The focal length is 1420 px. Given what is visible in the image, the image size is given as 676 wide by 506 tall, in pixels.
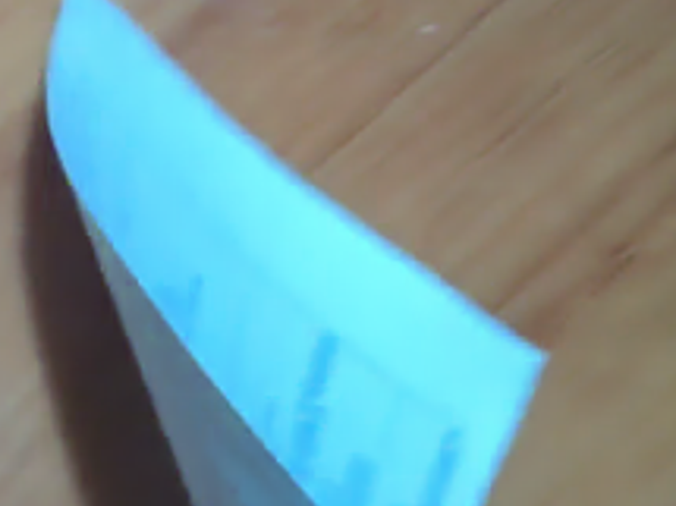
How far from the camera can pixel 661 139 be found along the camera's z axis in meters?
0.555

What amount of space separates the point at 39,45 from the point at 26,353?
0.322ft

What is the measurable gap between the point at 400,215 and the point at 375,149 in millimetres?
24

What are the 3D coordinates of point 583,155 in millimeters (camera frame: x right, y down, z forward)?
(88, -35, 538)

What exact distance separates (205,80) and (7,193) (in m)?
0.080

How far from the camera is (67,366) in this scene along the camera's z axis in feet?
1.413

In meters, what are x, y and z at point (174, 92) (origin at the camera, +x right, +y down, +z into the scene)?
(-0.051, -0.050, 0.444)

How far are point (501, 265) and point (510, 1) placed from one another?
3.83 inches

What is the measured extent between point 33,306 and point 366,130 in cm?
13.6

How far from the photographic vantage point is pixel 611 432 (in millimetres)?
522

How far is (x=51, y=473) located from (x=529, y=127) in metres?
0.218

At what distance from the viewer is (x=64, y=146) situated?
16.19 inches

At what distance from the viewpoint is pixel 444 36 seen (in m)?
0.519

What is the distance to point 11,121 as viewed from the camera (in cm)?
43.7

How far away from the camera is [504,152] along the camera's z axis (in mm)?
522

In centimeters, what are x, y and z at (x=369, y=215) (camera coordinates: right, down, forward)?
(1.0, -1.3, 49.1)

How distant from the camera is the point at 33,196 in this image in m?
0.436

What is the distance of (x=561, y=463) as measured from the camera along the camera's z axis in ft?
1.672
